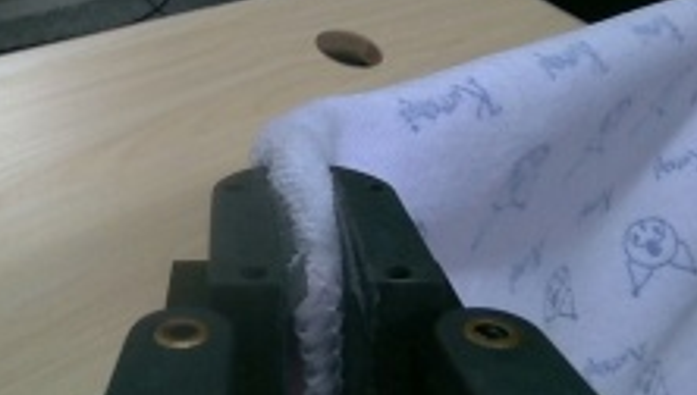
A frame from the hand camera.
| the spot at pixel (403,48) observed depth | 519 mm. |
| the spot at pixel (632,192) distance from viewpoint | 258 mm. |
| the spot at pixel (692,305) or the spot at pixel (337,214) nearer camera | The spot at pixel (337,214). |
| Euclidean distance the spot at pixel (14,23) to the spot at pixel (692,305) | 1601 mm. |
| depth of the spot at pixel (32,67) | 377 mm. |
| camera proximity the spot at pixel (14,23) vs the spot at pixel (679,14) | The spot at pixel (679,14). |
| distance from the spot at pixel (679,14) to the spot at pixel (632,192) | 64 mm. |
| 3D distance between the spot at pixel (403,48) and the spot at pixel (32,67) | 268 mm. |
